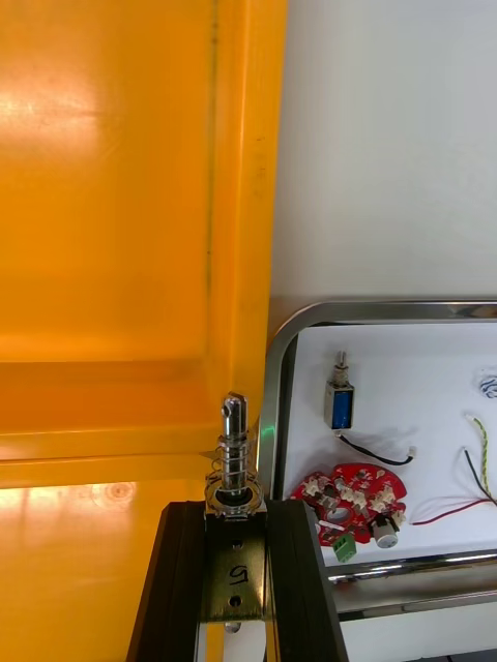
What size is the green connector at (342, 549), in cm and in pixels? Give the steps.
Real size ≈ 1.7 cm
Opposite edges: (335, 553), (355, 543)
Size in the image = sqrt((355 - 335)^2 + (553 - 543)^2) = 22 px
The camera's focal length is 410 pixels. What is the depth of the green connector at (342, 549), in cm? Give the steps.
Distance from the camera = focal length * real size / size in the image = 410 * 1.7 / 22 = 31.7 cm
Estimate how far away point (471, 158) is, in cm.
24.2
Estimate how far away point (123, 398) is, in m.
0.21
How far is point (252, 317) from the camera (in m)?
0.18
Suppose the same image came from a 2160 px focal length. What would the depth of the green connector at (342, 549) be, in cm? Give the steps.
Distance from the camera = focal length * real size / size in the image = 2160 * 1.7 / 22 = 166.9 cm
